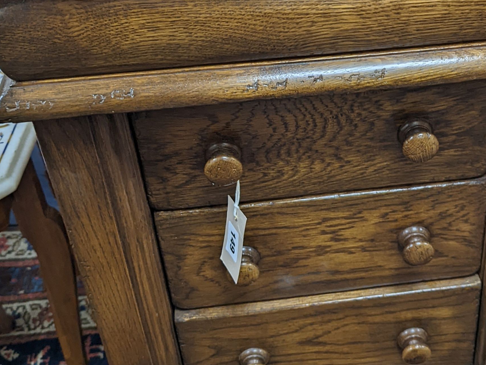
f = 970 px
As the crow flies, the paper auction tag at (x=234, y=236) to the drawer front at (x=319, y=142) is 12.3 cm.
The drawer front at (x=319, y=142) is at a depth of 91.1 cm.
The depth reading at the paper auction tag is 93.1 cm.
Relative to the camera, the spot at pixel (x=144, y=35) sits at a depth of 80.7 cm.
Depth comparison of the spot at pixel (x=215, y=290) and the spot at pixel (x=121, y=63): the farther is the spot at pixel (x=215, y=290).
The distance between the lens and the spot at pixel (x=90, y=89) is 81.4 cm.
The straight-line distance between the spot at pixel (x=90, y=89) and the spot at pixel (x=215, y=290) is 27.8 cm.
